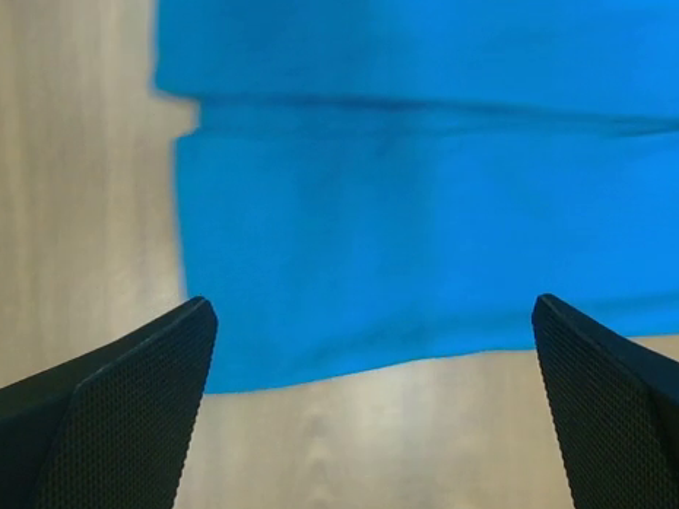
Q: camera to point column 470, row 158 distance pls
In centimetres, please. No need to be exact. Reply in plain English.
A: From the viewpoint of this photo, point column 470, row 158 is 26cm away.
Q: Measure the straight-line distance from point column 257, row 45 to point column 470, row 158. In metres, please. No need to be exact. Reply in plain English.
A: Taking depth into account, point column 257, row 45 and point column 470, row 158 are 0.11m apart.
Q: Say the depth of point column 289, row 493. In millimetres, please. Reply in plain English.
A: From where the picture was taken, point column 289, row 493 is about 275mm away.
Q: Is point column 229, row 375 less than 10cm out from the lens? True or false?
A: false
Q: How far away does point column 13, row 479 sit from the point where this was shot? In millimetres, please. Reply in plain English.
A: Point column 13, row 479 has a depth from the camera of 77mm.
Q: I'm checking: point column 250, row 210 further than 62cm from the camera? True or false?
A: false
